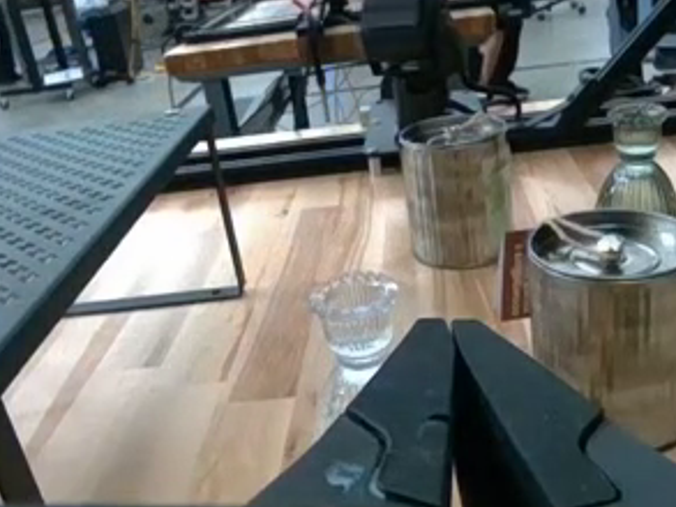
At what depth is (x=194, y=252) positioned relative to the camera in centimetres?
63.9

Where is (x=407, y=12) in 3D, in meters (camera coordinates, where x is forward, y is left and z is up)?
(0.656, -0.062, 0.214)

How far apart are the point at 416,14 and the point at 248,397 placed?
1.262 ft

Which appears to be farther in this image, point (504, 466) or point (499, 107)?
point (499, 107)

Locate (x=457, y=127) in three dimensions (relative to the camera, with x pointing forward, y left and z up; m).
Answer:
(0.535, -0.087, 0.091)

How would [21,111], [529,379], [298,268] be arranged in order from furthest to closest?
[21,111], [298,268], [529,379]

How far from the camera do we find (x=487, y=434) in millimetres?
79

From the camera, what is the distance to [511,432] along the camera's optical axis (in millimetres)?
71

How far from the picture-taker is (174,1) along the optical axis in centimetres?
413.6

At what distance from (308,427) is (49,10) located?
432.0cm

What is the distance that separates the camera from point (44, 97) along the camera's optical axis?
158.63 inches

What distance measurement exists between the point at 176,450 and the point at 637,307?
0.246 meters

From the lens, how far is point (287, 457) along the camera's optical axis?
38.5 centimetres

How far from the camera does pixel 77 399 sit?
0.461 meters

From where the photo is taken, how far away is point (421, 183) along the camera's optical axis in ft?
1.717

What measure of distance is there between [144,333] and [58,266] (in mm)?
241

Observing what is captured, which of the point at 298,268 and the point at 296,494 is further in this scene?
the point at 298,268

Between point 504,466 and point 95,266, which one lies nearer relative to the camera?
point 504,466

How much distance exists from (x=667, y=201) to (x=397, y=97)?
0.294 meters

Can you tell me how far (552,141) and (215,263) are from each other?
0.361 metres

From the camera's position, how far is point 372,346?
0.342 meters

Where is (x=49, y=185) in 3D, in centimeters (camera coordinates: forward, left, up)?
(39.2, 14.7, 3.5)

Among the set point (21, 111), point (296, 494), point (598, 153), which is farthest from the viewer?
point (21, 111)
